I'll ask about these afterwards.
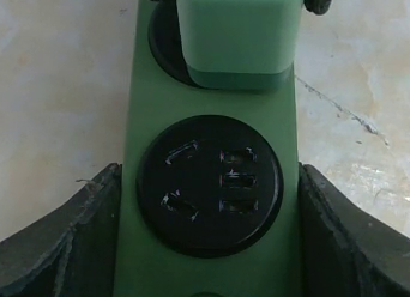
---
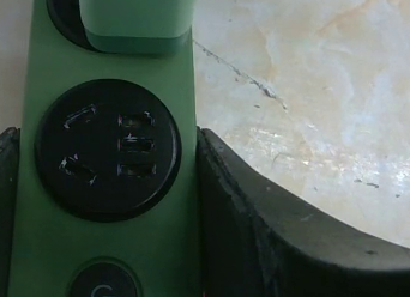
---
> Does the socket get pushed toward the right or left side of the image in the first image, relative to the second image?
Right.
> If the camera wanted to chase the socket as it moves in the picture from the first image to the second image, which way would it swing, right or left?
Left.
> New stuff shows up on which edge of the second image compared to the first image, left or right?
Right.
